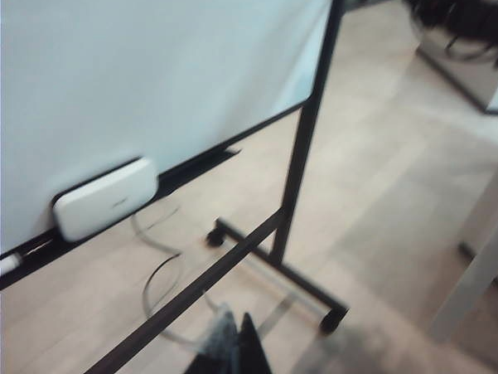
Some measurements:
### Compute the distance along the gripper's forward axis from the finger tips to the whiteboard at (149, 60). Answer in a sentence.
To be level with the whiteboard, the gripper must still advance 0.392 m.

### Which direction, left or right, aligns the end effector with the whiteboard? Answer in a sentence.
Relative to the gripper, the whiteboard is on the left.

### If the hand keeps moving straight where it points, how far until the fingertips are level with the white rounded box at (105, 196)? Answer in a sentence.
Measured along the approach axis, the fingertips are short of the white rounded box by 0.316 m.

### side-to-side offset of the white rounded box from fingertips
Answer in a sentence.
Taken left-right from the claw, the white rounded box is located 0.193 m to the left.

